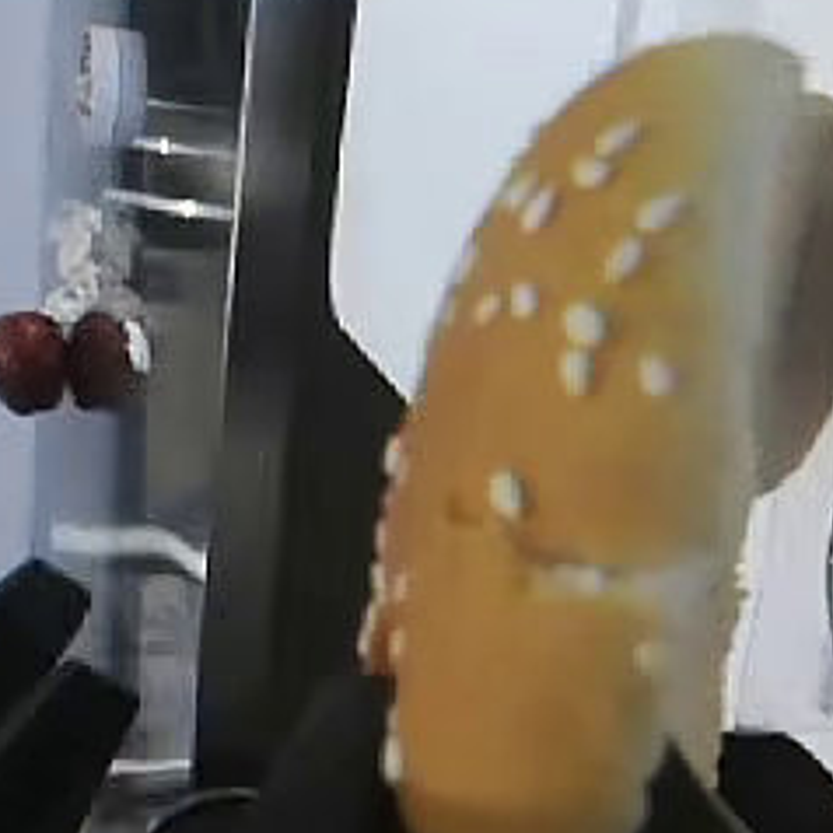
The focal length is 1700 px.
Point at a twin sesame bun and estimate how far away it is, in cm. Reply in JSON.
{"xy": [649, 341], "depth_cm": 9.2}
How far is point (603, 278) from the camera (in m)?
0.094
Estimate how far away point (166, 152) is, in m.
1.113
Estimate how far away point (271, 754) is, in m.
0.963
